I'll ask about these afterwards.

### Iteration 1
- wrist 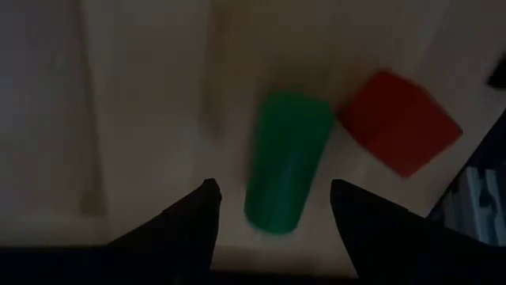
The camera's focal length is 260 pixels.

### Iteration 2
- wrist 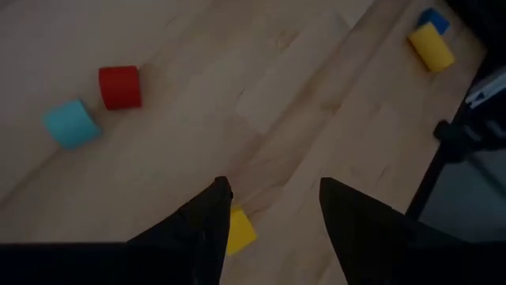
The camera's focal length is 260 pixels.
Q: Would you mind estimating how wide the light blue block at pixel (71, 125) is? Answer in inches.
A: 1.3 inches

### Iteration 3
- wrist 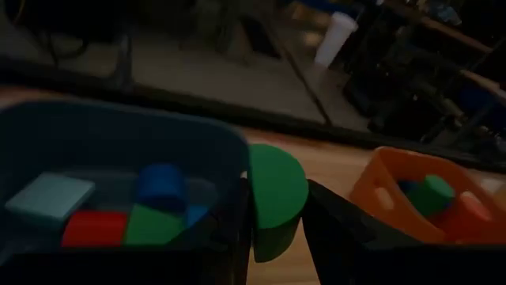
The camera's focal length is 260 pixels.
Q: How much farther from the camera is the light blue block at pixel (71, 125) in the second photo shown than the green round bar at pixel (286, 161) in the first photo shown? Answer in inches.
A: 4.1 inches
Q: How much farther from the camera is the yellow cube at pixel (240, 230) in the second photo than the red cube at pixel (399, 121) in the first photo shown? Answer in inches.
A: 4.8 inches
